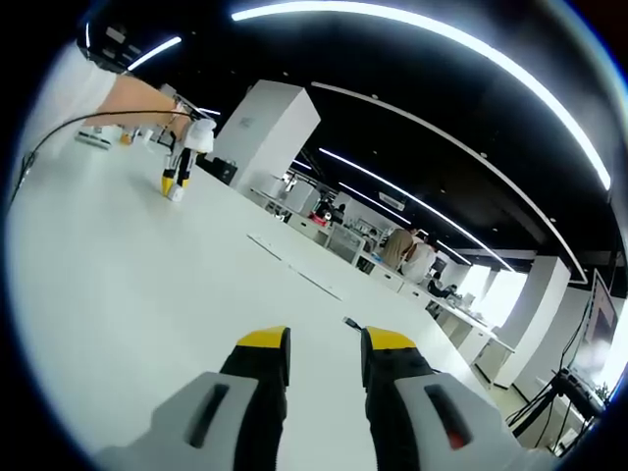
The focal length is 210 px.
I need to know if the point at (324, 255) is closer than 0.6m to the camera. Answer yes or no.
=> no
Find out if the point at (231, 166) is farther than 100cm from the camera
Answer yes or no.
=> yes
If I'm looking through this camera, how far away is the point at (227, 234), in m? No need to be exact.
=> 0.45m
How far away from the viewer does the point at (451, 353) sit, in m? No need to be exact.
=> 0.49m
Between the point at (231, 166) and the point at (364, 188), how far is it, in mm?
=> 2954mm
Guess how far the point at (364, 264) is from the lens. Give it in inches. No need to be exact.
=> 109in
